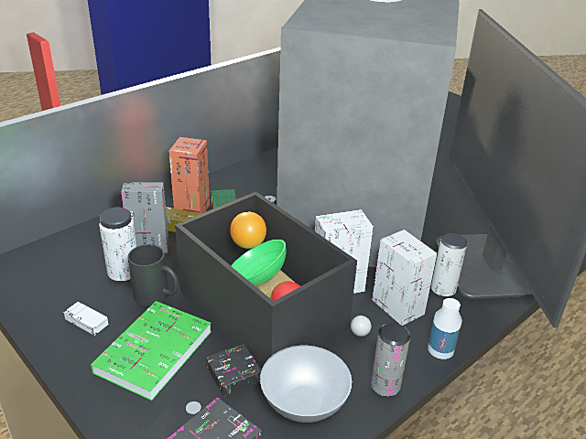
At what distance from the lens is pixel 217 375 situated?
1107mm

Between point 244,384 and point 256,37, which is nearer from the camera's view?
point 244,384

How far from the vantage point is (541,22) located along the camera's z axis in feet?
15.92

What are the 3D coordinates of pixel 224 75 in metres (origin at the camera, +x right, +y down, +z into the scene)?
(-0.174, -0.368, 1.614)

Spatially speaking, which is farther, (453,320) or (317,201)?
(317,201)

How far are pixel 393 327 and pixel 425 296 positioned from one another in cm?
21.6

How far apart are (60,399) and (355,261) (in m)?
0.57

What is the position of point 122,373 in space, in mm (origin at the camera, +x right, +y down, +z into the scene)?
(-298, 269, 1106)

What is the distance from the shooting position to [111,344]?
1194mm

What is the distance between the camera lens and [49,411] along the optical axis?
5.644 ft

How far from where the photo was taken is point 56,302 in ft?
4.21

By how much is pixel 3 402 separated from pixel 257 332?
86.3 centimetres

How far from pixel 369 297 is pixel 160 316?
1.410ft

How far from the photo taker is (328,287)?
3.717 ft

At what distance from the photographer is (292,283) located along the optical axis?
115.5 centimetres

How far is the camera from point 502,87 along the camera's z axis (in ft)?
4.26

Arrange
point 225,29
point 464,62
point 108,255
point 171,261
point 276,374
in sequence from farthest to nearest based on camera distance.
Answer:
point 464,62 → point 225,29 → point 171,261 → point 108,255 → point 276,374
